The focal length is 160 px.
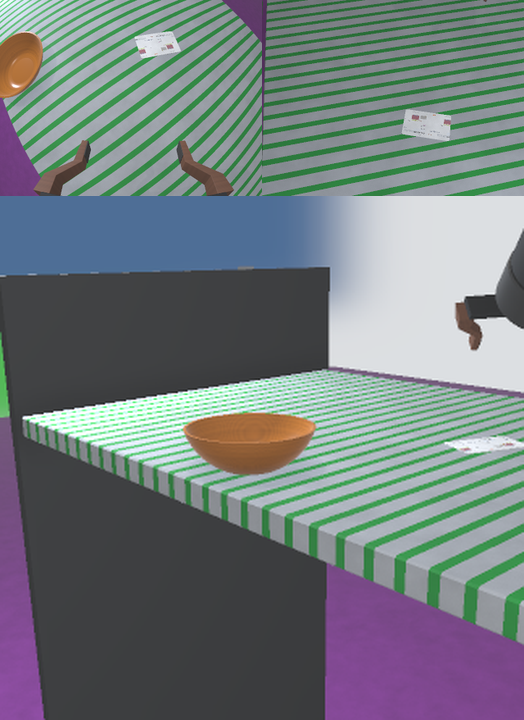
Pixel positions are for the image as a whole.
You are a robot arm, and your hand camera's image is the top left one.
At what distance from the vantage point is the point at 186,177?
0.249 metres

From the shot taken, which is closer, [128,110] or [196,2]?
[128,110]

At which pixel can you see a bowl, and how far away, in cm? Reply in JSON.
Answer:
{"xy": [15, 64], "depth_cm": 28.6}

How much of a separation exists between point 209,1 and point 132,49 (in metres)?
0.292

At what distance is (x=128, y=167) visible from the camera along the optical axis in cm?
25.1

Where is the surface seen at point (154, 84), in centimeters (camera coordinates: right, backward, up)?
(4.3, -28.9, 2.4)

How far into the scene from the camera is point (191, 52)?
1.024 feet

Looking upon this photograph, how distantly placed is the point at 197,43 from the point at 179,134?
202mm

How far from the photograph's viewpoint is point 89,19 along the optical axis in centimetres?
32.4

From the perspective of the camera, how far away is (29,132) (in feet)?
0.842

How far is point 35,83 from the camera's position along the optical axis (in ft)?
0.921

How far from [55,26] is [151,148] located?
33.1cm

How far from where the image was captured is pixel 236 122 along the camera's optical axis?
277 millimetres

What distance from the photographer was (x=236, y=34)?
0.338 m

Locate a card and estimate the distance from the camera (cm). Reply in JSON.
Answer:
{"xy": [156, 44], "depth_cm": 31.1}

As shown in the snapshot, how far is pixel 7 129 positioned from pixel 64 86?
47.31 inches

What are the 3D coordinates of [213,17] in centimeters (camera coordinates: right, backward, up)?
(21.4, -34.5, 21.2)
